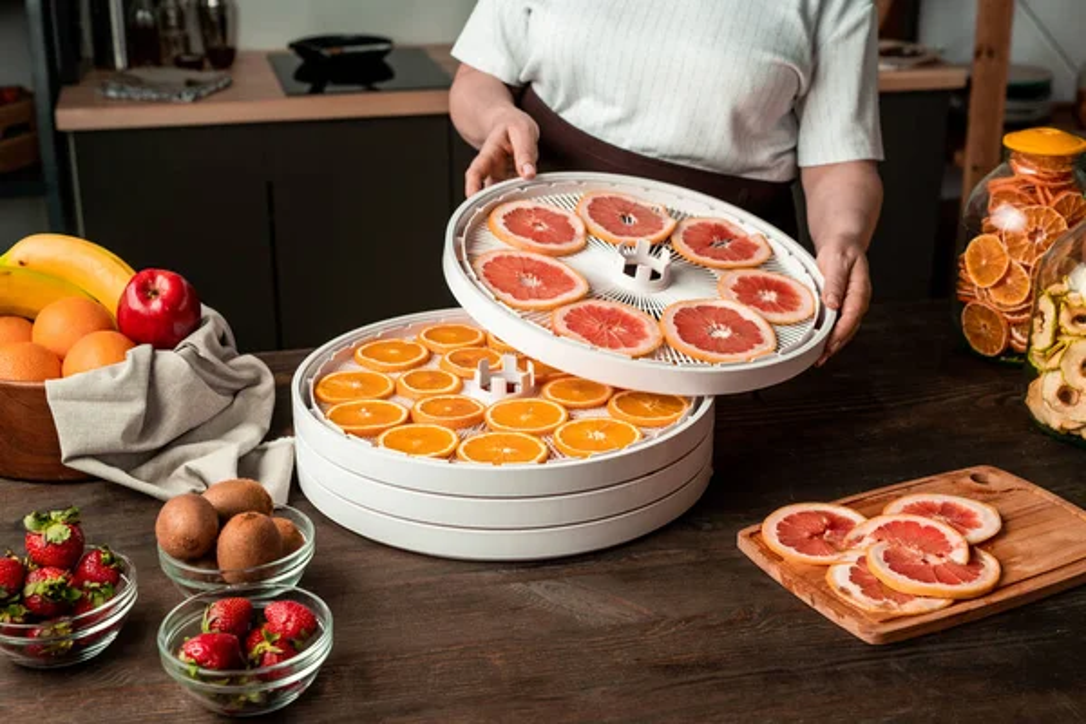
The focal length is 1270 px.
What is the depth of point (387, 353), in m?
1.479
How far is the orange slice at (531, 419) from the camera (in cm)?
133.9
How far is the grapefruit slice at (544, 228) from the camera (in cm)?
151.0
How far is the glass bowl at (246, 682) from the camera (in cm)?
101.7
